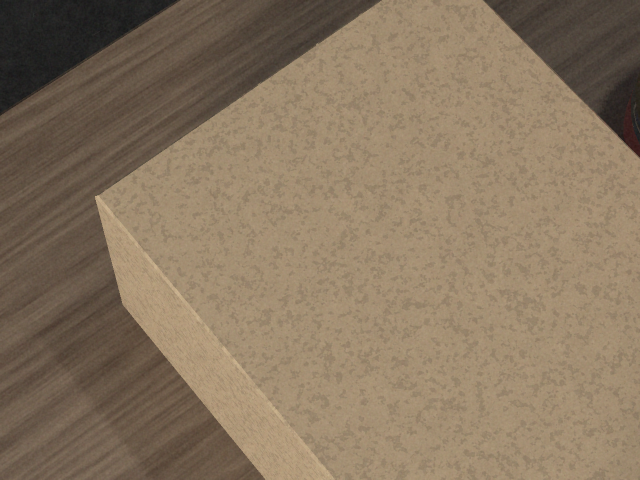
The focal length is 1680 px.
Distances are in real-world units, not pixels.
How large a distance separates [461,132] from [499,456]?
10.1 centimetres

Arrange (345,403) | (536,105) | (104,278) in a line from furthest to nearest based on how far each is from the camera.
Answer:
(104,278), (536,105), (345,403)

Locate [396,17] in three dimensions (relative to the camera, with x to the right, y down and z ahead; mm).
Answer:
(24, -69, 519)

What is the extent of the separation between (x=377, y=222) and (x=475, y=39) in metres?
0.069

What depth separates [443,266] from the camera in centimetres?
48.4

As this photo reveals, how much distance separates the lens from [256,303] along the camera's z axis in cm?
47.9

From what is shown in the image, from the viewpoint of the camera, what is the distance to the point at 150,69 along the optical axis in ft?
1.994

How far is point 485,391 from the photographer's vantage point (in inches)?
18.43

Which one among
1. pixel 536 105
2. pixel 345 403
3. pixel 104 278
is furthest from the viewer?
pixel 104 278

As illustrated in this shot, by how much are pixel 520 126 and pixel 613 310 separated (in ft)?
0.209

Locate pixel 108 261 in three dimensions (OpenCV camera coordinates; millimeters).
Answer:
(-72, 7, 576)

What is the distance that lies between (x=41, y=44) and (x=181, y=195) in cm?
38.7

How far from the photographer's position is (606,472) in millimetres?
459

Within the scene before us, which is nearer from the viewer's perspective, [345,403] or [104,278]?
[345,403]

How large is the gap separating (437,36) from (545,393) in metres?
0.119

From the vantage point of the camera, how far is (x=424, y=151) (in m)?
0.499

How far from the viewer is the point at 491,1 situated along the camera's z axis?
2.038 ft

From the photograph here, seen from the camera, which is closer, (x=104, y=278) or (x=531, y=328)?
(x=531, y=328)

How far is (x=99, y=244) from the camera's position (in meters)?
0.579

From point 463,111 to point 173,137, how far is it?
0.432 ft

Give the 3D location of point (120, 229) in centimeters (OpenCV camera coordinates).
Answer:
(-5.8, -0.3, 49.1)

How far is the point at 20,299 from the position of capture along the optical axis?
0.570 metres

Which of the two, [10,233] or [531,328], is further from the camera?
[10,233]
